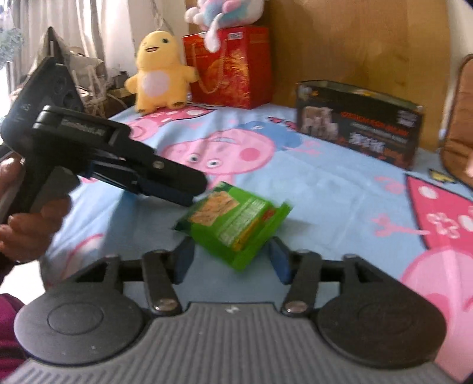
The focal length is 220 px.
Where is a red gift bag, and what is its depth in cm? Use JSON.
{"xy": [230, 65], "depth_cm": 42.8}
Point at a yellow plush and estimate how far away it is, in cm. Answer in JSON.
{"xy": [159, 74], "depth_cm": 44.8}
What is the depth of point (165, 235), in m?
0.179
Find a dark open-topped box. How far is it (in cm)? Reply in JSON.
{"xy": [357, 123], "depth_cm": 25.3}
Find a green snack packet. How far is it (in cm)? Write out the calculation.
Position in the image: (233, 221)
Edges: (208, 252), (251, 192)
Size in pixels = √((251 − 208)² + (252 − 192)²) = 74 px
Physical size ≈ 5.8 cm
Depth = focal length × physical size ÷ size in pixels = 220 × 5.8 ÷ 74 = 17.2 cm
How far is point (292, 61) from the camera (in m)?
0.436
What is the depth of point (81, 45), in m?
0.914
